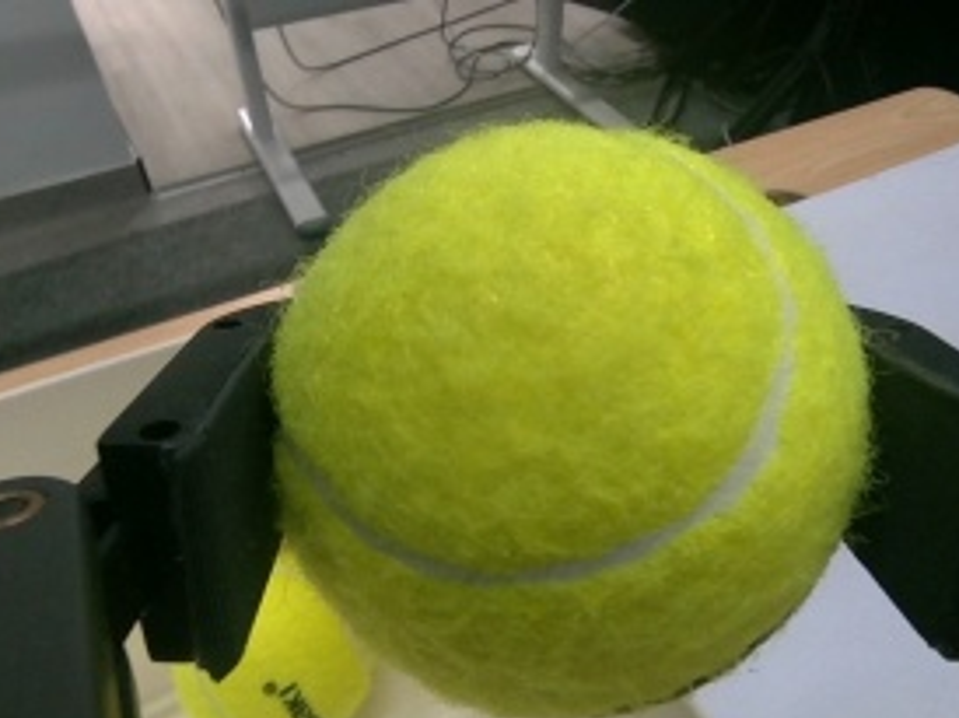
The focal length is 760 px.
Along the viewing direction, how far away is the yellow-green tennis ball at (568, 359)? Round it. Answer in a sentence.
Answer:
From the viewpoint of this photo, the yellow-green tennis ball at (568, 359) is 7 cm away.
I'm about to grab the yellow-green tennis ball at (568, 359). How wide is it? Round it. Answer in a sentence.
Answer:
The true width of the yellow-green tennis ball at (568, 359) is 7 cm.
